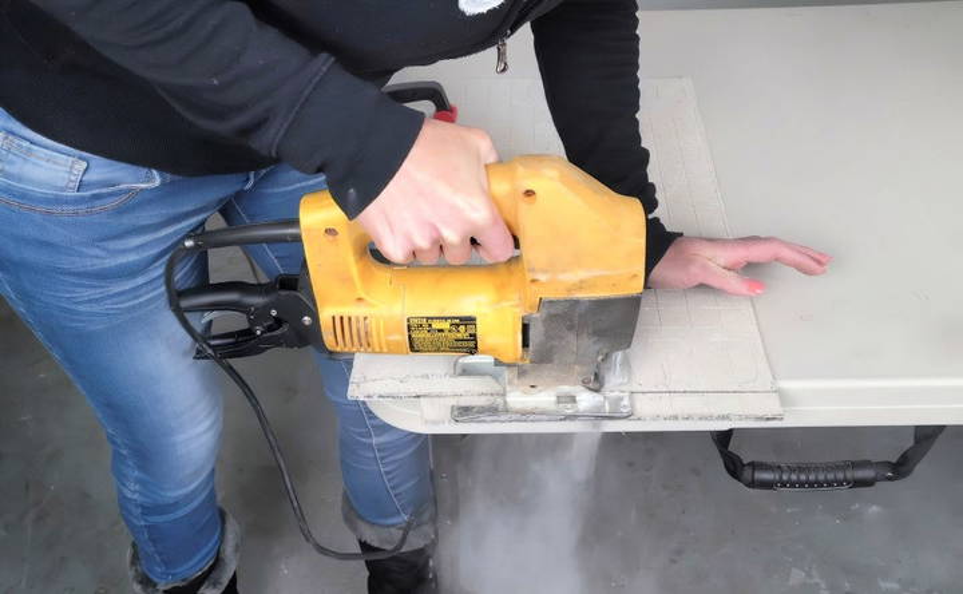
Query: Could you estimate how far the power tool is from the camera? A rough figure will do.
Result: 998 mm.
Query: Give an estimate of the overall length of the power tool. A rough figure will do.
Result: 340 mm.
